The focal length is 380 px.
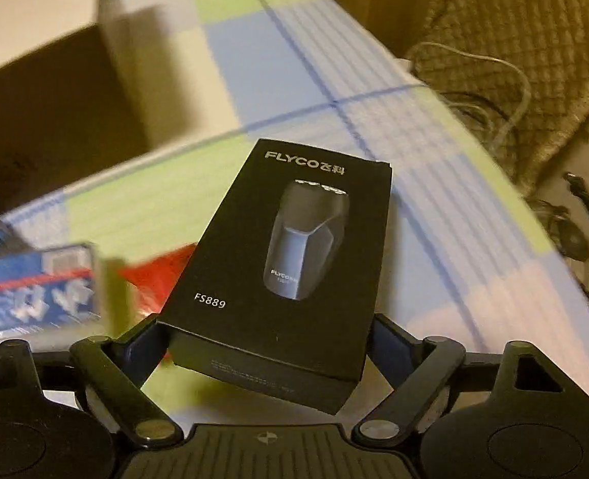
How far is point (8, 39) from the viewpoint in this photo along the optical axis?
17.7 centimetres

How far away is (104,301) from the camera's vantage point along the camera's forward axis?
19.1 centimetres

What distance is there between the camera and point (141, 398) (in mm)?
66

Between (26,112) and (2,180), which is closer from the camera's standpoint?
(26,112)

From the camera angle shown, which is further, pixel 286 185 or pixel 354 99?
pixel 354 99

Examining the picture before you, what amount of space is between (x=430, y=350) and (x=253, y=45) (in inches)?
12.82

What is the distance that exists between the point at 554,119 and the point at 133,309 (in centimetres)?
67.0

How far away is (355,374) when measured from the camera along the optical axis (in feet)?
0.361

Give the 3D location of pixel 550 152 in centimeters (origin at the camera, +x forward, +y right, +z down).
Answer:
(54.1, 44.7, -14.5)

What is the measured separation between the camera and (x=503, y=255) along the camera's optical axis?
0.222m

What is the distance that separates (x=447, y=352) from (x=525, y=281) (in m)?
0.165

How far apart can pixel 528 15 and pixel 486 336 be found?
0.602m

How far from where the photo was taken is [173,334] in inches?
4.67

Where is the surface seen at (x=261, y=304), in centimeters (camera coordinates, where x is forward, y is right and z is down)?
(12.2, -1.0, 2.1)

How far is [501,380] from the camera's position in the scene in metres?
0.069

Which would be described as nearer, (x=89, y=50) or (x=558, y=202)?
(x=89, y=50)

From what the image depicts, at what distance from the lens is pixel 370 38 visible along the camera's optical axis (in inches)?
13.14

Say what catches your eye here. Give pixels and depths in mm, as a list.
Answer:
- padded chair (538, 27): 474 mm
- black shaver box (293, 252): 129 mm
- red sachet (161, 277): 197 mm
